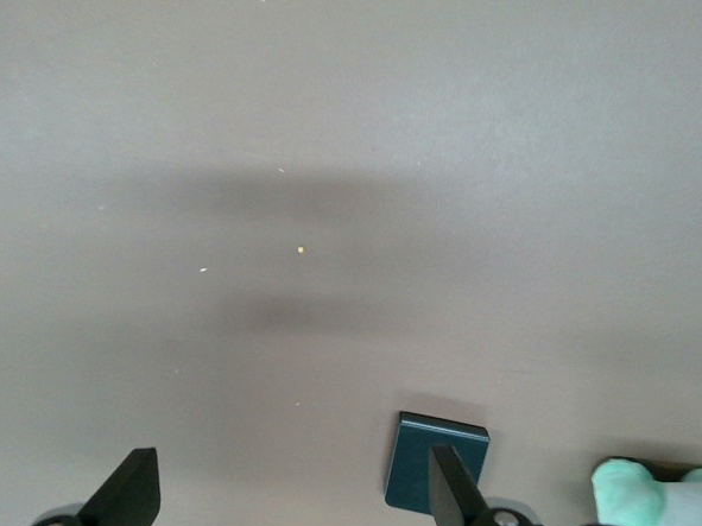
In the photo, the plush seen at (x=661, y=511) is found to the right of the gripper.
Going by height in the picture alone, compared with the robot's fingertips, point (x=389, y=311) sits higher.
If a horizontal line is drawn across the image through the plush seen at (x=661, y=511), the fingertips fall above it.
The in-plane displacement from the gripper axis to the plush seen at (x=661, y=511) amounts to 234 millimetres right and 103 millimetres down.
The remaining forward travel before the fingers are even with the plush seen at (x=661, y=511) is 123 millimetres.
